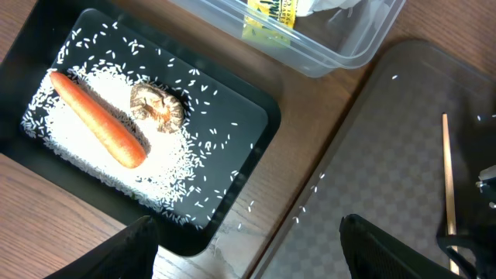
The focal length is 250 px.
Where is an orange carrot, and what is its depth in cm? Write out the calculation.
Location: (122, 146)
Opposite edges: (53, 72), (140, 164)
Apparent size = sqrt((140 - 53)^2 + (164 - 72)^2) = 127 px
True size: about 13.9 cm
Depth = focal length * true size / apparent size = 250 * 13.9 / 127 = 27.4 cm
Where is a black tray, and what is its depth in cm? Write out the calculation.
Location: (50, 23)
Opposite edges: (80, 197), (172, 40)
Apparent size = sqrt((172 - 80)^2 + (197 - 40)^2) = 182 px
True size: about 20.1 cm
Depth = focal length * true size / apparent size = 250 * 20.1 / 182 = 27.6 cm
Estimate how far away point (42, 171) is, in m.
0.269
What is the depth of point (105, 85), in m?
0.288
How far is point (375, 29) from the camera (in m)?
0.200
